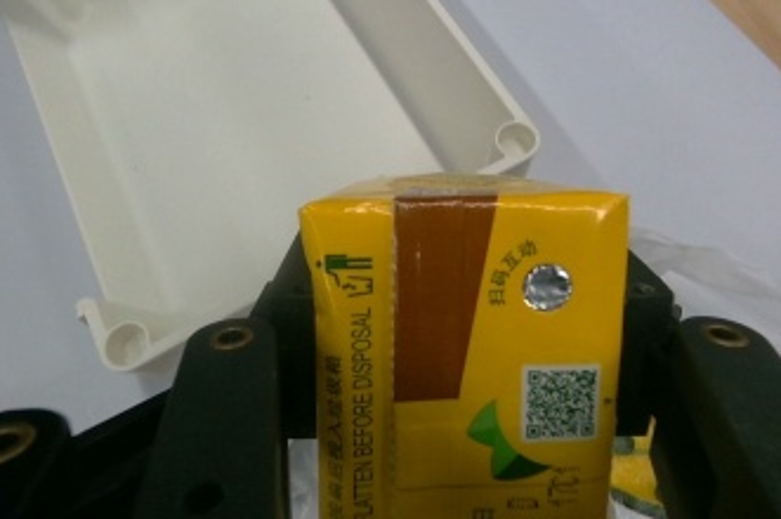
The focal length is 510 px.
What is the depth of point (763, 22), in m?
0.353
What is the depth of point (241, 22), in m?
0.337
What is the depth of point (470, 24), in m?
0.335
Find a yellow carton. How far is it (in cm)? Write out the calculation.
Pixel: (466, 265)
Edge pixels: (317, 346), (619, 346)
Apparent size = 619 - 317 = 302 px
True size ~ 4.3 cm
Distance = focal length * true size / apparent size = 510 * 4.3 / 302 = 7.3 cm
